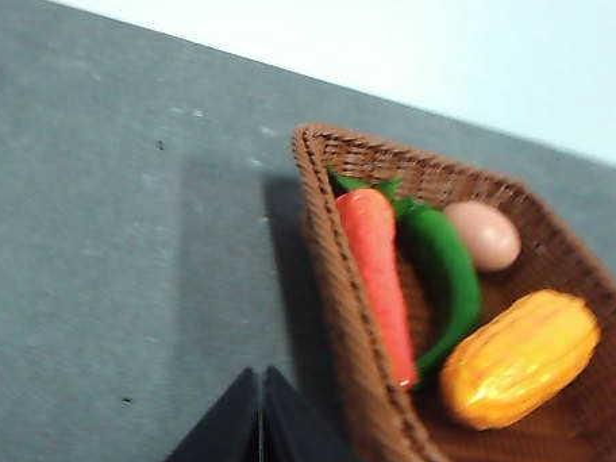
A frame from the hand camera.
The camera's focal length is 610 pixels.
Q1. How far must the arm move sideways so the gripper is aligned with the basket near (360, 360)? Use a full sentence.
A1. The side-to-side move that centers the gripper on the basket near (360, 360) is 3.7 centimeters to the right.

Q2. How far must the arm move sideways so the gripper is aligned with the red carrot near (380, 278)? Use a full sentence.
A2. The side-to-side move that centers the gripper on the red carrot near (380, 278) is 6.3 centimeters to the right.

Q3. How far must the arm move sideways so the gripper is aligned with the corn near (520, 360)? Use a full sentence.
A3. The side-to-side move that centers the gripper on the corn near (520, 360) is 11.9 centimeters to the right.

